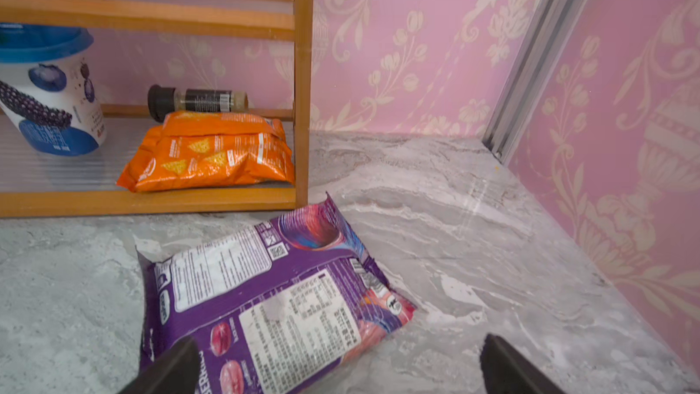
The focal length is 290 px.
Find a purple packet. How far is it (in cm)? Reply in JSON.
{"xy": [280, 296], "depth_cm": 18.0}
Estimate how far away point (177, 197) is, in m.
0.255
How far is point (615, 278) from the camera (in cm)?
30.3
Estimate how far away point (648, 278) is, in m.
0.272
